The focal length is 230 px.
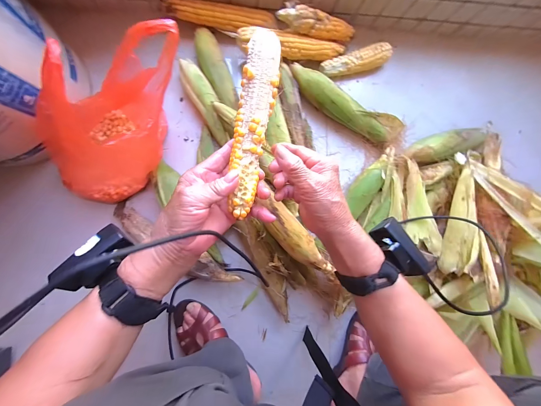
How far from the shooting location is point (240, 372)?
0.376 m

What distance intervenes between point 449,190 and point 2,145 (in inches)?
31.49

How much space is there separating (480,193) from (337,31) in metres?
0.429

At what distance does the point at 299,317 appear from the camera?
0.500m

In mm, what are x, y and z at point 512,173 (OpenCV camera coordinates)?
(798, -97, 752)

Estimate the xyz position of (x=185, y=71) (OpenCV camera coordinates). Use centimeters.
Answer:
(-15.7, -24.2, 41.9)

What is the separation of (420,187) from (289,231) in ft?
0.971

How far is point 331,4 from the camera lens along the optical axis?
0.430 meters

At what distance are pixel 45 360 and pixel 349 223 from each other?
11.76 inches

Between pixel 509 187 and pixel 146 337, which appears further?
pixel 146 337

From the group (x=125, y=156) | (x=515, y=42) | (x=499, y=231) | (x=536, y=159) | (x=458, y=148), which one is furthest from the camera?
(x=536, y=159)

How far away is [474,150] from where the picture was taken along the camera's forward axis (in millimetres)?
515

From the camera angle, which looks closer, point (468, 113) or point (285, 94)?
point (285, 94)

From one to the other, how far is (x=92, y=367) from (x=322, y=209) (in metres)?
0.257

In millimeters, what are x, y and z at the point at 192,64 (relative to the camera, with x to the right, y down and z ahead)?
(-145, -256, 424)

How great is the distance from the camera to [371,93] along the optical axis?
0.516 m

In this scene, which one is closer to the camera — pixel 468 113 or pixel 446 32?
pixel 446 32

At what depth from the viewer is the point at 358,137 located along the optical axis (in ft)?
1.652

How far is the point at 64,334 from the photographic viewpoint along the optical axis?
0.646ft

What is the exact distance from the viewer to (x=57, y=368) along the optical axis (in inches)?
7.35

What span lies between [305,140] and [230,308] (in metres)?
0.380

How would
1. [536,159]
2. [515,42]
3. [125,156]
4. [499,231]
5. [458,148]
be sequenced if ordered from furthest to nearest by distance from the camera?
[536,159] > [515,42] > [458,148] > [499,231] > [125,156]

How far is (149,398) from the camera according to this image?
155 mm
